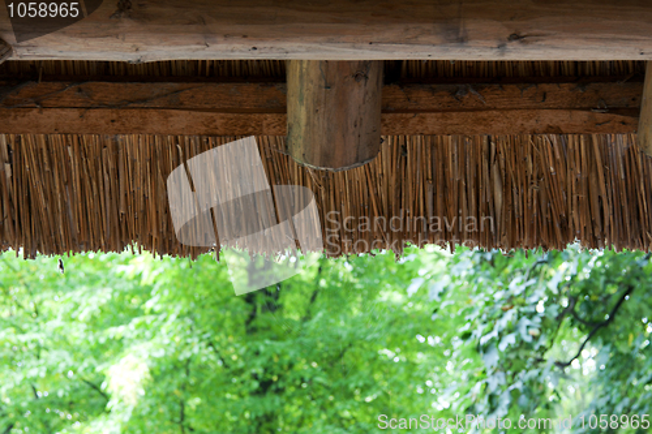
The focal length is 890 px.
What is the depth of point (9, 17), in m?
1.949
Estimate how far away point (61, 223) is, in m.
2.757
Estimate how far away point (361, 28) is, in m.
1.974
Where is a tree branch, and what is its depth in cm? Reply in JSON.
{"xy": [599, 327], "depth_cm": 424.2}
